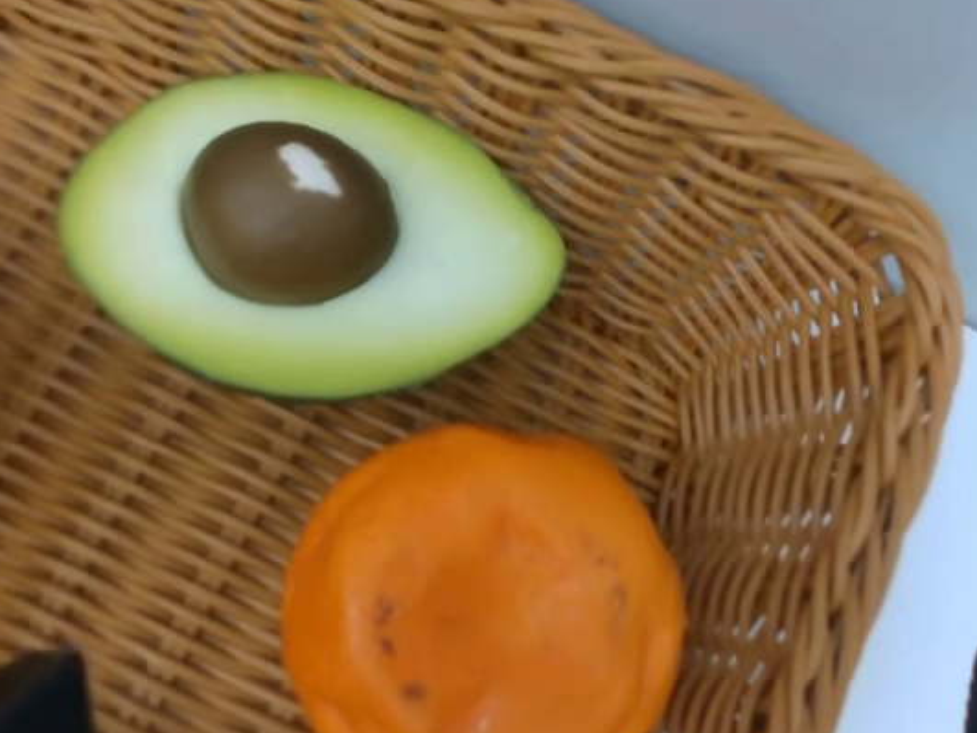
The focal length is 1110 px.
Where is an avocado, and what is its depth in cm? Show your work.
Location: (310, 232)
Endpoints: (100, 142), (505, 337)
Size in the image = sqrt((505 - 100)^2 + (337 - 142)^2) = 449 px
True size: about 8.4 cm
Depth = focal length * true size / size in the image = 1110 * 8.4 / 449 = 20.8 cm
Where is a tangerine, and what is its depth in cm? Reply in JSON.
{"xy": [481, 617], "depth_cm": 18.7}
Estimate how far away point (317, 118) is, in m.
0.211
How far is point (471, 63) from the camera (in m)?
0.214
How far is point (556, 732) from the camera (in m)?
0.188
